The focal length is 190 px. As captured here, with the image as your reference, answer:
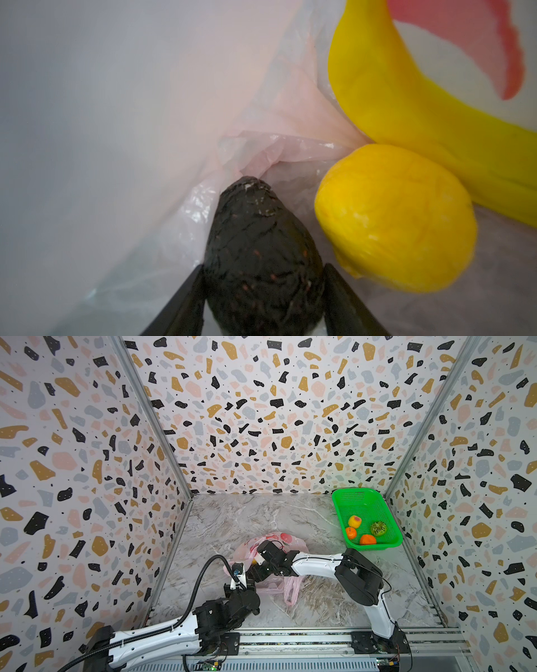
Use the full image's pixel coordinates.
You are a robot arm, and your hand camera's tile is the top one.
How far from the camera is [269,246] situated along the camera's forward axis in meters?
0.074

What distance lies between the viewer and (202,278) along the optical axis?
0.083 metres

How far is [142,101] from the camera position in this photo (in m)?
0.195

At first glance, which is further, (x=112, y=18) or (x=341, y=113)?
(x=112, y=18)

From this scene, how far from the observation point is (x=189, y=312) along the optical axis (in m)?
0.068

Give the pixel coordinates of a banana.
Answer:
[407, 116]

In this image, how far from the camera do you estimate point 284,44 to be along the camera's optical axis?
5.64 inches

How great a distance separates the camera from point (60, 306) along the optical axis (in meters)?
0.188

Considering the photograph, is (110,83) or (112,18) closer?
(110,83)

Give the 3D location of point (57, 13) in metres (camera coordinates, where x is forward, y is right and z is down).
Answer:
(0.286, -0.315, -0.220)

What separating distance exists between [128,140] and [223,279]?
18.3 cm

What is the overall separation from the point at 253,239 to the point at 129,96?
215mm

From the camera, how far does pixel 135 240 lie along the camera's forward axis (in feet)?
0.544

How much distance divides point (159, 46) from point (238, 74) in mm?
113

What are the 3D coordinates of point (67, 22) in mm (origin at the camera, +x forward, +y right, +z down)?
(296, -312, -214)

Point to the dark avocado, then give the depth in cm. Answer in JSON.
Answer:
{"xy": [259, 233], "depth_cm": 7.7}

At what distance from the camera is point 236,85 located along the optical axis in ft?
0.505

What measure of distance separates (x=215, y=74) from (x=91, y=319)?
234 mm

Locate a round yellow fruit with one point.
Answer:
[397,221]

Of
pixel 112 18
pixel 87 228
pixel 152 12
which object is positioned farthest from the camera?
pixel 112 18
